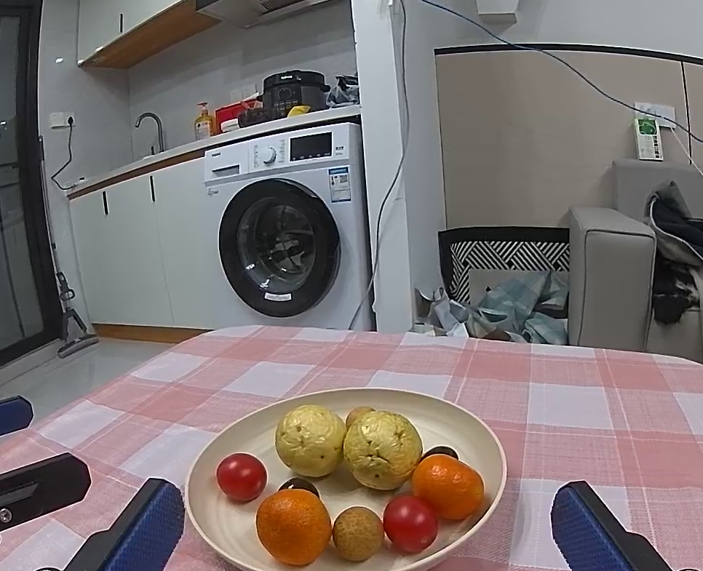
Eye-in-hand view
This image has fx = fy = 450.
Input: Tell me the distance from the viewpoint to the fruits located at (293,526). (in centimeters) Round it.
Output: 19 centimeters
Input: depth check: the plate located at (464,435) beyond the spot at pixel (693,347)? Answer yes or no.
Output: no
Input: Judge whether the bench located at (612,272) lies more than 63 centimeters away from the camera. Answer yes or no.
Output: yes
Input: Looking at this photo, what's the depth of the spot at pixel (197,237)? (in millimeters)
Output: 1745 millimeters
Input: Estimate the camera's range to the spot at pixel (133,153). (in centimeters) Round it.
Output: 246 centimeters
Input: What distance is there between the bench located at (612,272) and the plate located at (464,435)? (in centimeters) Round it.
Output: 84 centimeters
